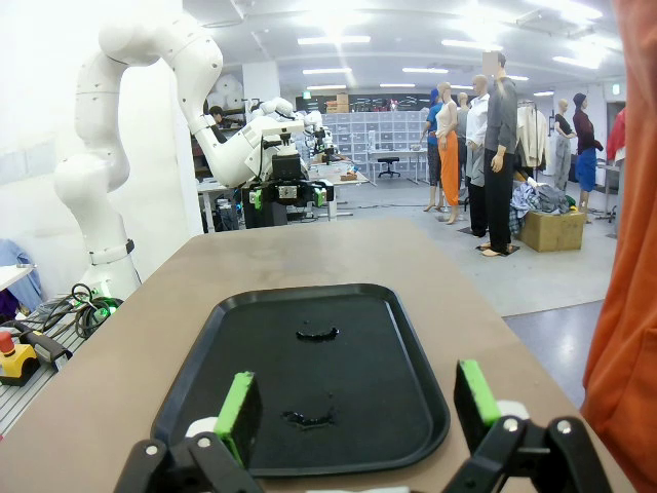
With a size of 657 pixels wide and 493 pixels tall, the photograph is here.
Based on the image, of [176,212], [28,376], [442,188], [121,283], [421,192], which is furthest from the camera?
[421,192]

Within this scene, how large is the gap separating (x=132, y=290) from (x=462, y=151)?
4079 millimetres

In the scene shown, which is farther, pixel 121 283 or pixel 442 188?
pixel 442 188

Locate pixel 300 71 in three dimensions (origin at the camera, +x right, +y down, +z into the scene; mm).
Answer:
(-323, -2788, 5117)

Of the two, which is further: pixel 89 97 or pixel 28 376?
pixel 89 97

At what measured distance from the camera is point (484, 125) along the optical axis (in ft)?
10.486

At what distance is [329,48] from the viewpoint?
487.3 centimetres

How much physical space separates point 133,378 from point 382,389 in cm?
27.5

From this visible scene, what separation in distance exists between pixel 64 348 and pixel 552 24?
494.9 centimetres

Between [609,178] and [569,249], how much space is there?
89.68 inches

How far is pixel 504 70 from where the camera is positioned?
2564 millimetres

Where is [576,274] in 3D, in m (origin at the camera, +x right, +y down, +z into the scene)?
(2.085, 0.134, 2.579)

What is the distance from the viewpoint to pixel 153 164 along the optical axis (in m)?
1.736

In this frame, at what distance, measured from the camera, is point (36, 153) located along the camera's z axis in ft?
5.485

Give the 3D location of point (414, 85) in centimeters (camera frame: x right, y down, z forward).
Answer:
(143.5, -268.4, 529.5)

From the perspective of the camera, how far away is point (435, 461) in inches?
9.59

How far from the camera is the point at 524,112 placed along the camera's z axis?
3.621 m

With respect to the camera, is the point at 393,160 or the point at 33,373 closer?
the point at 33,373

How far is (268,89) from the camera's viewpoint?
5.195 meters

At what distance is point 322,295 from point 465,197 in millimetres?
4340

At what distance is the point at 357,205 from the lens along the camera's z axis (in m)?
5.059

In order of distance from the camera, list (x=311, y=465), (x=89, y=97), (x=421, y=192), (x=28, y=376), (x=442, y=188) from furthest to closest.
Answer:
(x=421, y=192) → (x=442, y=188) → (x=89, y=97) → (x=28, y=376) → (x=311, y=465)

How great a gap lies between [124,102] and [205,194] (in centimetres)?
138.5
